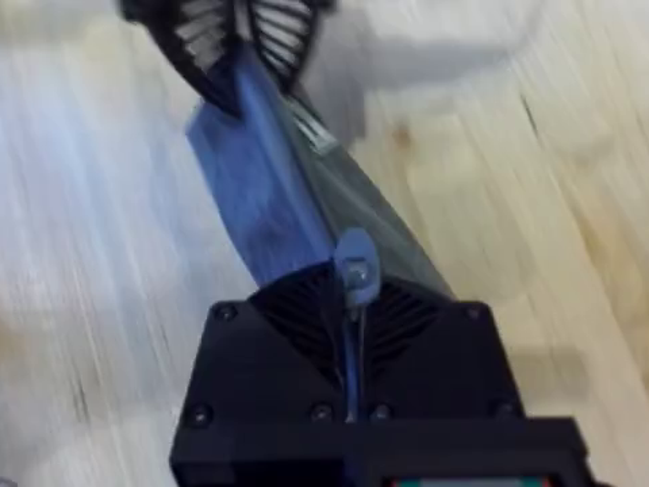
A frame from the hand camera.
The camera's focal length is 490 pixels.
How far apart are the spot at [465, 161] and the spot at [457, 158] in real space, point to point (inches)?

0.2in

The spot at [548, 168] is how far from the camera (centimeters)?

31.7cm

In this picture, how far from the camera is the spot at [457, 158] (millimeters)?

323mm

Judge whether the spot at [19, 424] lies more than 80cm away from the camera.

no

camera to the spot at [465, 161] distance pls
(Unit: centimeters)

32.2cm

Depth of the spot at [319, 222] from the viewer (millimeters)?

211mm

